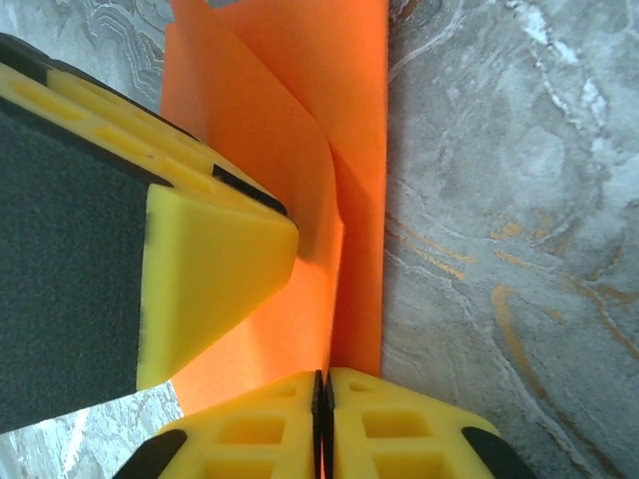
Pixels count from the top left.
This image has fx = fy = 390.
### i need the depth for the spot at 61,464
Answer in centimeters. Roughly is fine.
20

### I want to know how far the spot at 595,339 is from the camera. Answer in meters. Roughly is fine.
0.06

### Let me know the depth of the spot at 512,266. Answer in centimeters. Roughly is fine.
7

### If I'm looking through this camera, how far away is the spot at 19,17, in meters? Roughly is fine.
0.21

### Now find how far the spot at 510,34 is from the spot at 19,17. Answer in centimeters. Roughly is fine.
26

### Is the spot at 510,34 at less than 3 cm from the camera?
No

